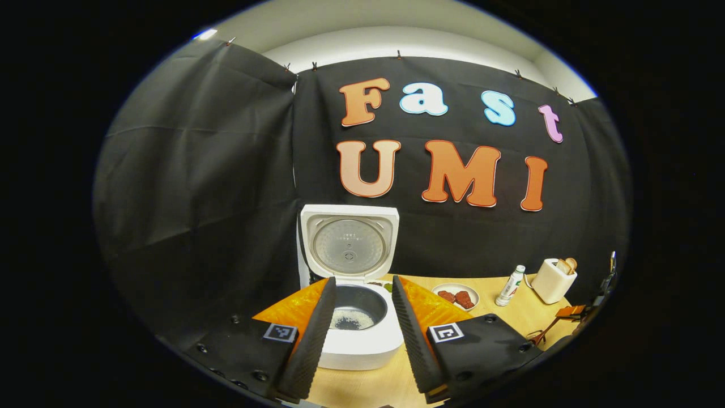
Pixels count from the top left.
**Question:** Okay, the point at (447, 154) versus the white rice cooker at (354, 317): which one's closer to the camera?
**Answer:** the white rice cooker at (354, 317)

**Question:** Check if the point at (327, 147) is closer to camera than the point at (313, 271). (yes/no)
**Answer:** no

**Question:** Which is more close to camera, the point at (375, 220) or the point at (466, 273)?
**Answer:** the point at (375, 220)

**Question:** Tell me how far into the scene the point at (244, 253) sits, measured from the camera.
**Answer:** 68.1 centimetres

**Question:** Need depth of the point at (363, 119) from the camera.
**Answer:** 85.0 centimetres

